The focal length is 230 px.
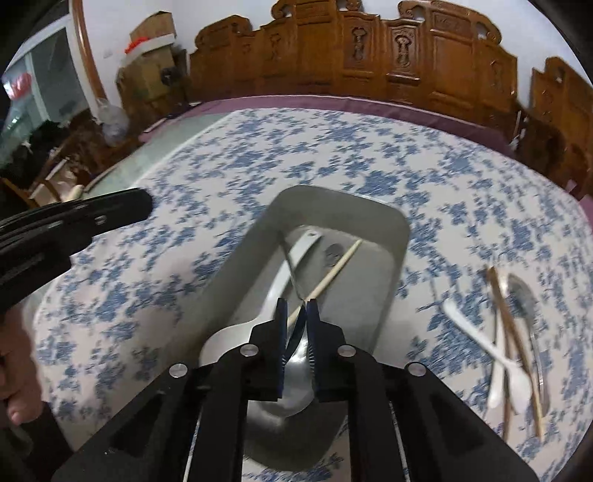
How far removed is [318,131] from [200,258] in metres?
0.338

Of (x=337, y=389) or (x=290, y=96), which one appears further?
(x=290, y=96)

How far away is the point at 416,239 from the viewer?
0.728 feet

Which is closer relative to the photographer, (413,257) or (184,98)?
(413,257)

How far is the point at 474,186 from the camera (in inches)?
10.45

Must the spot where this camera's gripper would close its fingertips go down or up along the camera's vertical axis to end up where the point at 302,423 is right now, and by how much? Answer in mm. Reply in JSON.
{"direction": "down", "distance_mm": 91}

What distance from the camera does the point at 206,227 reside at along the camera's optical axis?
0.903 feet

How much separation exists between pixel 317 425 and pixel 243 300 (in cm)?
12.6

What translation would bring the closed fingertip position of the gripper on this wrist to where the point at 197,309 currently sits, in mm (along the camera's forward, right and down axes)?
(23, -72, 7)

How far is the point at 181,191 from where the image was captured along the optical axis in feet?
1.123

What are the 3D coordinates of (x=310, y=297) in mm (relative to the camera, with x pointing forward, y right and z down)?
(191, 13, 40)

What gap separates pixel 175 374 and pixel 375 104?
1.095m

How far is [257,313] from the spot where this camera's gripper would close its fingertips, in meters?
0.076

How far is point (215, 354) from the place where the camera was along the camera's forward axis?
0.475ft

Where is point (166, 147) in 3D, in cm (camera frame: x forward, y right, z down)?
(51.4, -35.7, -28.4)

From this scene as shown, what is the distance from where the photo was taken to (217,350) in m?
0.147

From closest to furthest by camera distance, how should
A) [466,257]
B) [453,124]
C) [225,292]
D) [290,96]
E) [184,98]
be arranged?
[225,292], [466,257], [453,124], [290,96], [184,98]

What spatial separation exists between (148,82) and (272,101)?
42.09 inches

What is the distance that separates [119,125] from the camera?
111.1 centimetres

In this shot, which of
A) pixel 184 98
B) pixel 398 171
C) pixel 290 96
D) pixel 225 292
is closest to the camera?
pixel 225 292

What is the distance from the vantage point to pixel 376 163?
1.044 feet

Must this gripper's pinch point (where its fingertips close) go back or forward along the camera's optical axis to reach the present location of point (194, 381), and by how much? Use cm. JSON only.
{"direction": "back", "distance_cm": 6.5}

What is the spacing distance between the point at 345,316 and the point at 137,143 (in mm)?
1815

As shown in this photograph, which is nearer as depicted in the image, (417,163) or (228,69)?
(417,163)

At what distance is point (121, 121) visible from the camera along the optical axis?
1.112m

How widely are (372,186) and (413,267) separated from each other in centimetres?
13.1

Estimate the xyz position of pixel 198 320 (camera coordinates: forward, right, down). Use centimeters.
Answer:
(15.5, -7.3, 5.3)
